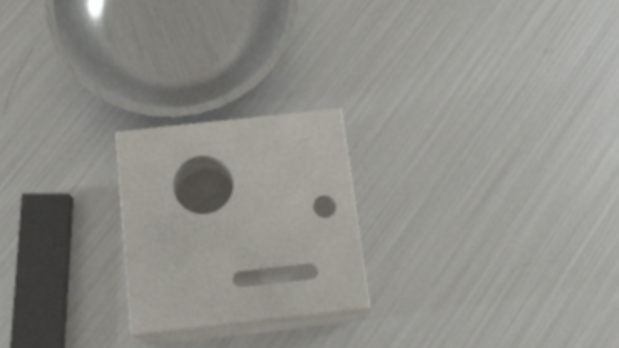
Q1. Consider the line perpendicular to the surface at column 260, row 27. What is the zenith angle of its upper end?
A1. 46 degrees

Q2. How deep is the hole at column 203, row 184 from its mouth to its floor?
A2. 0.7 in

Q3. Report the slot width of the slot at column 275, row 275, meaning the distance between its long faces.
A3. 0.2 in

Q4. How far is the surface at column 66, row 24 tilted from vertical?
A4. 26 degrees

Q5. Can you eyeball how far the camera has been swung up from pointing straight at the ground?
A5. 15 degrees

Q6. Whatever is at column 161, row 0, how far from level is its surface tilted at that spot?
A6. 0 degrees

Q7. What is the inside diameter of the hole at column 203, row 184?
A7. 0.7 in

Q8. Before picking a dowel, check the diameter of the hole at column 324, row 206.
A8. 0.3 in

